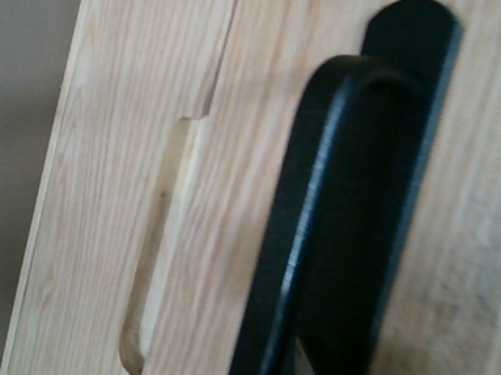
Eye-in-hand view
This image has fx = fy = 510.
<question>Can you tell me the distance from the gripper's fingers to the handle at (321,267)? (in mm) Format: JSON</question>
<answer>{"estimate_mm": 60}</answer>
